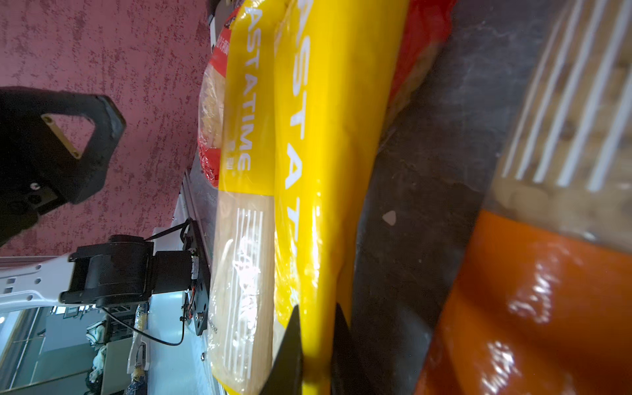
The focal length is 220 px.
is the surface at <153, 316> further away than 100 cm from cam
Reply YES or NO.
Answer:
NO
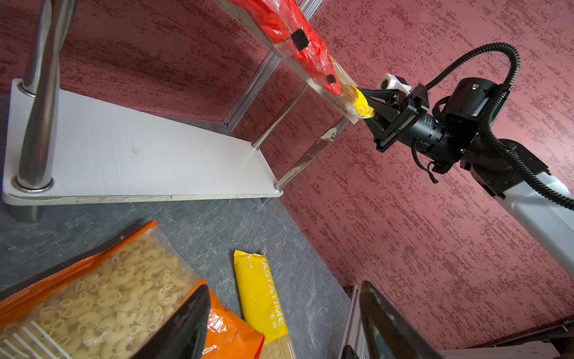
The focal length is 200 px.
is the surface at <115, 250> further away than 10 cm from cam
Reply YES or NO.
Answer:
YES
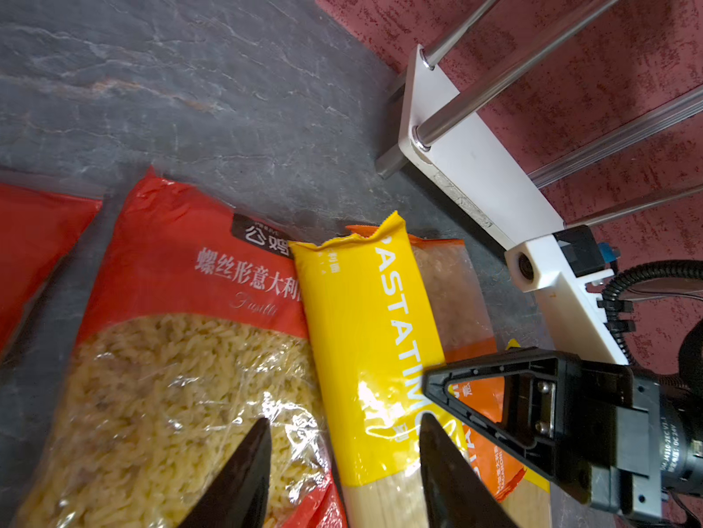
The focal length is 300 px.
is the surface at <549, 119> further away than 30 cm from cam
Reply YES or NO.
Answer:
YES
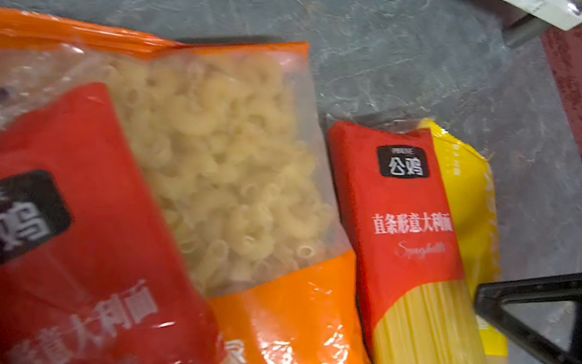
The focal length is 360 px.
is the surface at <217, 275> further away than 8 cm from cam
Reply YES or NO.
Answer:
YES
